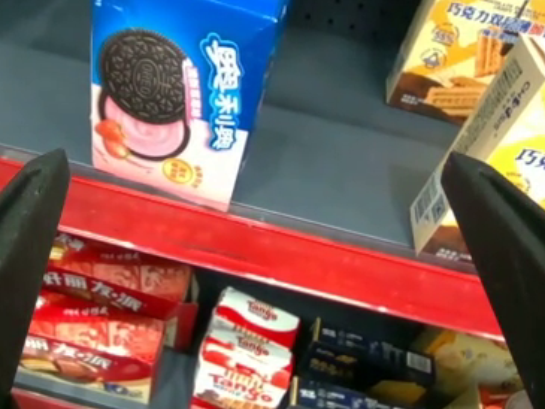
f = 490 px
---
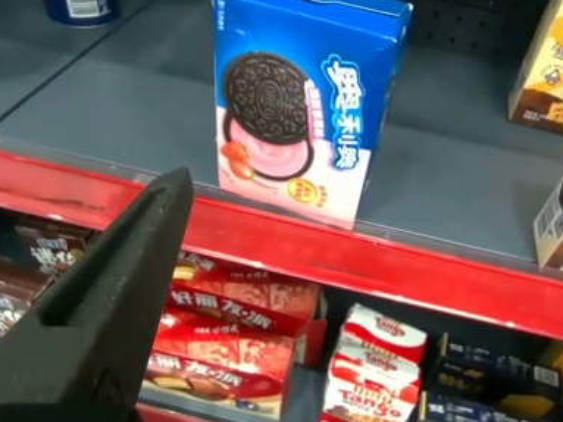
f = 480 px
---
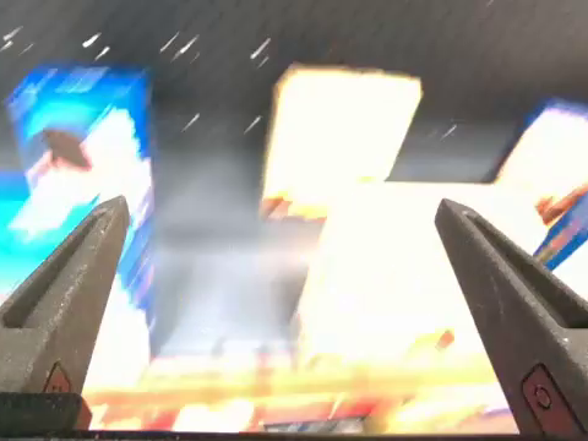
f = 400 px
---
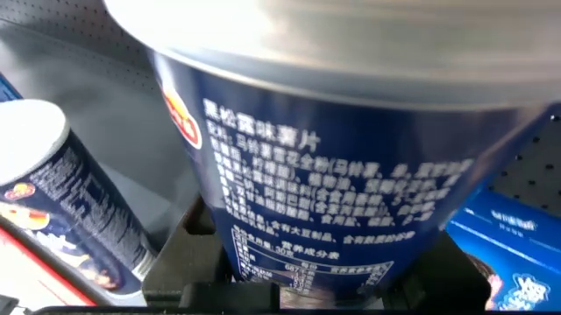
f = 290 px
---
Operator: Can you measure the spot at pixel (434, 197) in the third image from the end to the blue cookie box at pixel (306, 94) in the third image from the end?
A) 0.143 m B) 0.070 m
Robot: A
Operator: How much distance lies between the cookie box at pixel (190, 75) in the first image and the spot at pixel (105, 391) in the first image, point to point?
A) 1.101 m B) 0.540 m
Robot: B
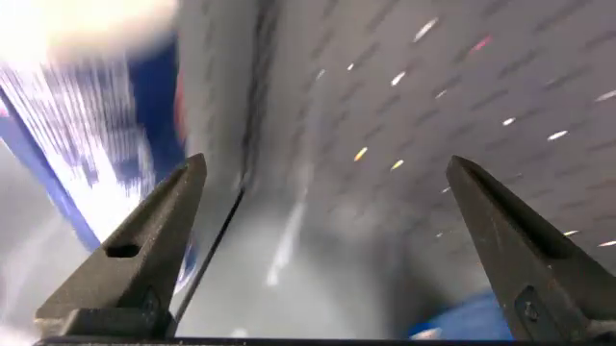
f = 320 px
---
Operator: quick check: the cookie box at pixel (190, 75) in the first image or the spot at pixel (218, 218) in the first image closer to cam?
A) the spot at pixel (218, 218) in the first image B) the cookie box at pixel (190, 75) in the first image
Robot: B
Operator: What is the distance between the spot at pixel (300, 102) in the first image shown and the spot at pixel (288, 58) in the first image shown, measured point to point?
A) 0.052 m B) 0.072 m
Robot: B
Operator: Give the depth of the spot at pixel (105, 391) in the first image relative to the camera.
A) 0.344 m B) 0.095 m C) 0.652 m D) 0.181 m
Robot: C
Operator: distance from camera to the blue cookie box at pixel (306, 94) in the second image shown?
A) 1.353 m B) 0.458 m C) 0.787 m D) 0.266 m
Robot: D
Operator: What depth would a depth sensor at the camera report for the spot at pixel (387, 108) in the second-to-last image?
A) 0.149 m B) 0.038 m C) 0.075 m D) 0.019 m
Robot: B
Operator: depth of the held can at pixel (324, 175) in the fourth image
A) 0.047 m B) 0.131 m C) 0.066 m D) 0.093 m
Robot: A
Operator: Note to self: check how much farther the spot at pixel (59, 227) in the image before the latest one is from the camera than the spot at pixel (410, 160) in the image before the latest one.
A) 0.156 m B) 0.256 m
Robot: A
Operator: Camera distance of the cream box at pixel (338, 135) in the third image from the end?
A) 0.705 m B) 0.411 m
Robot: B
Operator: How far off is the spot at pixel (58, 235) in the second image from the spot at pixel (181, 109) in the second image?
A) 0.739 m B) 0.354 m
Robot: B
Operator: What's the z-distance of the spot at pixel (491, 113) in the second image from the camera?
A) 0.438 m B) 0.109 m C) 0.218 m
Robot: A
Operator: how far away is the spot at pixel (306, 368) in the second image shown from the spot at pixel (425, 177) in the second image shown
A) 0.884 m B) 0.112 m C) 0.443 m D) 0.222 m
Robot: C
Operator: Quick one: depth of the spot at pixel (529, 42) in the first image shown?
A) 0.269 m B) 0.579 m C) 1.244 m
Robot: A
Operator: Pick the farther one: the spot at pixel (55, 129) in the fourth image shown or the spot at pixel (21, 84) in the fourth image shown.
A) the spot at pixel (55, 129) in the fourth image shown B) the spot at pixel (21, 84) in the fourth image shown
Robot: B
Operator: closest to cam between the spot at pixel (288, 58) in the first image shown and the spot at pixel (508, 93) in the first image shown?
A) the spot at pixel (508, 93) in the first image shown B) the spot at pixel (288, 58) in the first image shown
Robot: A
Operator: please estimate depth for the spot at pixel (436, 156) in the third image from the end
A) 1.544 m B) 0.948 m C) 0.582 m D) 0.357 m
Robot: C
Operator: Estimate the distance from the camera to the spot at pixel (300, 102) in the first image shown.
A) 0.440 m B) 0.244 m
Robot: A
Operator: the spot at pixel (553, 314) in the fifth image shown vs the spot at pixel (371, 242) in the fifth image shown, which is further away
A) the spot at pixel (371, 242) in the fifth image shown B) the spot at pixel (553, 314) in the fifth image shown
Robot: A
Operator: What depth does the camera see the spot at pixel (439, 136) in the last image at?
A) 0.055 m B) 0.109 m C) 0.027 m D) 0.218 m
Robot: D
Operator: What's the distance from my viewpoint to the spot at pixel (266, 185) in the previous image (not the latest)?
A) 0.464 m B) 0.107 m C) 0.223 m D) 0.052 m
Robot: D
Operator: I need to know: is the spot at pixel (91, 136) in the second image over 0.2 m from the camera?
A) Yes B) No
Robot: A
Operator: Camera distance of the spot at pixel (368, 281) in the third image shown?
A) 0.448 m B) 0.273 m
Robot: B
